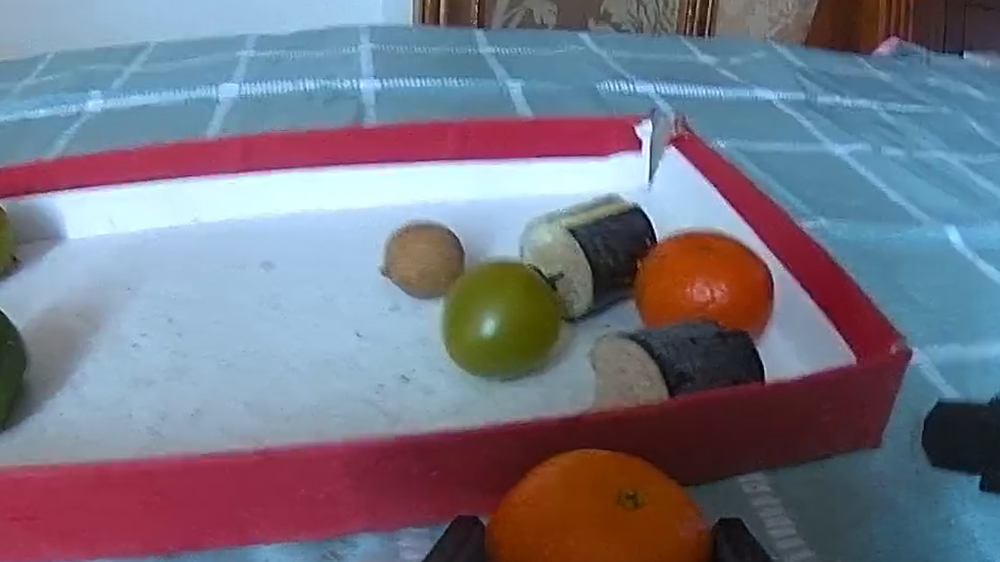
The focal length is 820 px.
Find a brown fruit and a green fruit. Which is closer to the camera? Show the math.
Brown fruit: pixel (425, 256), depth ≈ 26.1 cm
Green fruit: pixel (498, 316), depth ≈ 22.5 cm
Compare the depths: 22.5 < 26.1
Answer: green fruit
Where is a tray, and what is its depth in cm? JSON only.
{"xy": [228, 370], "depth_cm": 22.6}
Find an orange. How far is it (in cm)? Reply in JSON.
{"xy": [597, 544], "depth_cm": 13.1}
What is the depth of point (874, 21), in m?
1.044
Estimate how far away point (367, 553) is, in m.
0.180
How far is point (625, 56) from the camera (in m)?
0.595
